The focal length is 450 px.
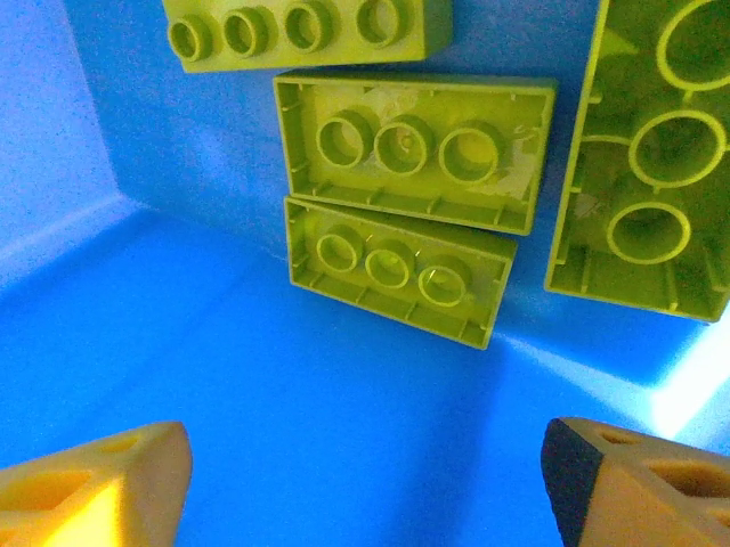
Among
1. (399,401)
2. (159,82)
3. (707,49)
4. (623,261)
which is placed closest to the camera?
(707,49)

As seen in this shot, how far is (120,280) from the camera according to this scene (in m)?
0.150

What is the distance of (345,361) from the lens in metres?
0.128

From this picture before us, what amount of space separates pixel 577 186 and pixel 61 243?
0.552 ft

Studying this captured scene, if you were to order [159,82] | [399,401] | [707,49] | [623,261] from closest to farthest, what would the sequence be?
[707,49] → [623,261] → [399,401] → [159,82]

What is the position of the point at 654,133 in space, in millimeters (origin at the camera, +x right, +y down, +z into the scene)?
(55, -26, 83)

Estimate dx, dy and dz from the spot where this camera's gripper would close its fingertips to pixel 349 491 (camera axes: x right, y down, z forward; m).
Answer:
(-0.004, 0.014, 0.007)

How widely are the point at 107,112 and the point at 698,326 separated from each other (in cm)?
19.5

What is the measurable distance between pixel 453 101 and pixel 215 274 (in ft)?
0.322

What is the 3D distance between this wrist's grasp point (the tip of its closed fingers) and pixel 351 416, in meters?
0.023

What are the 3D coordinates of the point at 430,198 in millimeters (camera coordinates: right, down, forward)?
(18, -19, 114)

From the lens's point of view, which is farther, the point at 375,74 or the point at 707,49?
the point at 375,74

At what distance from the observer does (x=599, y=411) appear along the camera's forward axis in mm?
120

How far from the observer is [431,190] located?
113 millimetres

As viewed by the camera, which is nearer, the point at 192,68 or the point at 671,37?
the point at 671,37

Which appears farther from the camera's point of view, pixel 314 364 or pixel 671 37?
pixel 314 364

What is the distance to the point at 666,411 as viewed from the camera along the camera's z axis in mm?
118

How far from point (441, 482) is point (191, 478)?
5.6 cm

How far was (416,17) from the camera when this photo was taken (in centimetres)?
8.3

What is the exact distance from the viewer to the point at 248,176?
0.488 feet

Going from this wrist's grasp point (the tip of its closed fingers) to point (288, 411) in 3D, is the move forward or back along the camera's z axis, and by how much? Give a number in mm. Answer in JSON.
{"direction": "forward", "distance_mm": 22}

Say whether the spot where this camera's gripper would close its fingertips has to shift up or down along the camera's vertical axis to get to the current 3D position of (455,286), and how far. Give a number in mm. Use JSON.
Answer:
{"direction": "up", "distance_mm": 32}

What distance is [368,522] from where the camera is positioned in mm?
96

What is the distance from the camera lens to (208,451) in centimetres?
10.5

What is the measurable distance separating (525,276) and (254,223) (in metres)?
0.093

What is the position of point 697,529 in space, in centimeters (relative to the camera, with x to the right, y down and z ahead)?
(4.1, 3.1, 5.4)

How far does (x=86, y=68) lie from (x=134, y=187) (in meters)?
0.044
